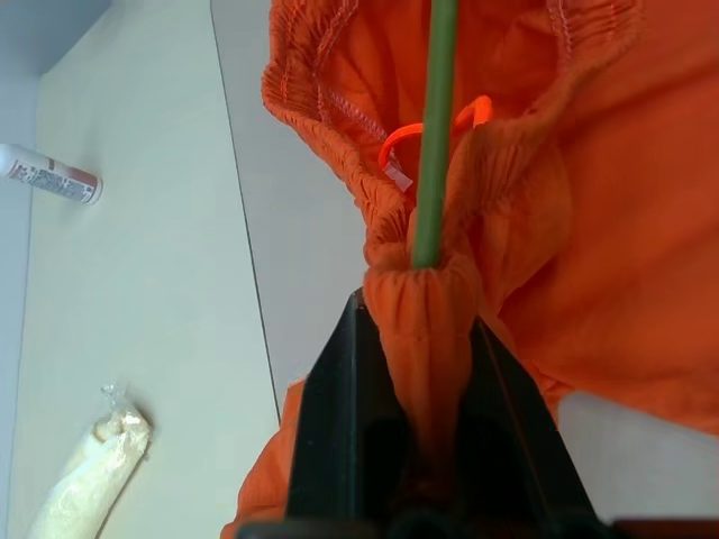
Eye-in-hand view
**Give the depth of the spot at pixel [435, 469] relative to the camera.**
6.2 cm

**i need the depth for the spot at pixel [210, 131]**
44.0 cm

**which one closer to camera, the spot at pixel [142, 329] or the spot at pixel [509, 186]?**
the spot at pixel [509, 186]

**distance from camera to the spot at pixel [647, 85]?**
20.5 cm

